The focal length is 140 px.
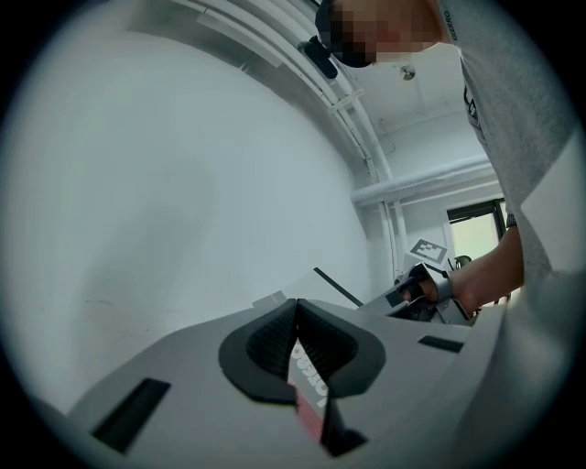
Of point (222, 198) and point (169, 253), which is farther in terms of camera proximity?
point (222, 198)

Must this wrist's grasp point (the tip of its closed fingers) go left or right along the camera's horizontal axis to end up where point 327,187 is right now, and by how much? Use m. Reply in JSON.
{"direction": "right", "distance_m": 0.291}

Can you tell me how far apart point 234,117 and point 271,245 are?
2.414 ft

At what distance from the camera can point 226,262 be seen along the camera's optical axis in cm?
46.4

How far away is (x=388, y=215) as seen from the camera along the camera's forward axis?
1.517 m

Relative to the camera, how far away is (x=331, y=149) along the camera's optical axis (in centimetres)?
147.5

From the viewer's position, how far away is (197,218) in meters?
0.416

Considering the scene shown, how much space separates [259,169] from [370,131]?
1563 mm

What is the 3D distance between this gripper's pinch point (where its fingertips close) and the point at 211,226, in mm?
458

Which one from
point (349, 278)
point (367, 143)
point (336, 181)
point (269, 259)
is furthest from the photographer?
point (367, 143)

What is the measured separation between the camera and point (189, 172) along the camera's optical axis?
0.414 m

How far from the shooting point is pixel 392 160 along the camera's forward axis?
5.345 feet

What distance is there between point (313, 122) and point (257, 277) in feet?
5.381

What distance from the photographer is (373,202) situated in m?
1.578

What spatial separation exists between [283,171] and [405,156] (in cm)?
192.4

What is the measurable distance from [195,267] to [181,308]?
0.441 feet

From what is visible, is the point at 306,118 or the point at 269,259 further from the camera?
the point at 306,118

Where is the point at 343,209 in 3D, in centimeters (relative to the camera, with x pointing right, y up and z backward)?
(50.9, 22.0, -134.5)

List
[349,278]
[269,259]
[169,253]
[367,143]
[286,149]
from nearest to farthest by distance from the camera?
1. [169,253]
2. [269,259]
3. [286,149]
4. [349,278]
5. [367,143]

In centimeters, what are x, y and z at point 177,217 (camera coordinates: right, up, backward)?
(-37.3, 4.3, -36.6)

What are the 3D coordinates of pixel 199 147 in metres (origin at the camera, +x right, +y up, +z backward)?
(-0.387, 0.345, -0.452)

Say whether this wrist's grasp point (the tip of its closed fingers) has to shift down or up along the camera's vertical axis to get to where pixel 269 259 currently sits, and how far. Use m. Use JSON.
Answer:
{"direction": "down", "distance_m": 0.076}

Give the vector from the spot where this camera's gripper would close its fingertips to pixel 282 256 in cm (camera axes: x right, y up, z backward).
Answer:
(-6.2, -7.0, -56.1)

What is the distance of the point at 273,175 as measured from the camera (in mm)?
734

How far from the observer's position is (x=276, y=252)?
2.113ft

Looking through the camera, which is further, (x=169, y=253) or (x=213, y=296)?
(x=213, y=296)

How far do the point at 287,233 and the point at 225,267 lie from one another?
0.366 meters
